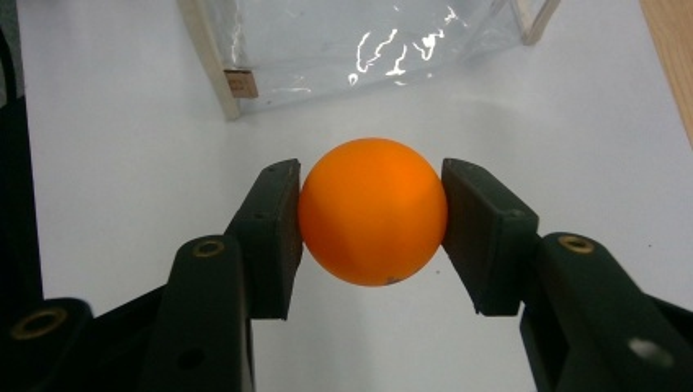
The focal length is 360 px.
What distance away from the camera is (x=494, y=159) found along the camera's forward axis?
0.880 ft

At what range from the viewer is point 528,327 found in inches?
2.93

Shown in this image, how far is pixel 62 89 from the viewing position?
0.287m

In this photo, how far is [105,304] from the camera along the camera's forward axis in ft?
0.862

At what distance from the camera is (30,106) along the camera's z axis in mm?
286

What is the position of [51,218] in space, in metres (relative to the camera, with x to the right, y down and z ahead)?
(-0.228, 0.017, 0.273)

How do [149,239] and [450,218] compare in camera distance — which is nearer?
[450,218]

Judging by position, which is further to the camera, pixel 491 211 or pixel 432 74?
pixel 432 74

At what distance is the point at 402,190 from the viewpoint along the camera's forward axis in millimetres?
91

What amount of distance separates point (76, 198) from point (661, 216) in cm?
44.2

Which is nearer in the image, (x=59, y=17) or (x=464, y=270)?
(x=464, y=270)

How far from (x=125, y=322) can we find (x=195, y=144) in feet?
0.769

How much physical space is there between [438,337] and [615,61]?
0.825ft

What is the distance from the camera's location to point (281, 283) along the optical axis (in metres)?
0.079

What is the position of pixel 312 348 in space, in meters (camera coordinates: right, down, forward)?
(-0.024, 0.110, 0.255)

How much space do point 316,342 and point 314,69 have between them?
20.7 centimetres

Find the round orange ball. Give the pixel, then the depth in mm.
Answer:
[373,211], 89 mm

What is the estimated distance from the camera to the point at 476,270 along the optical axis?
0.084m
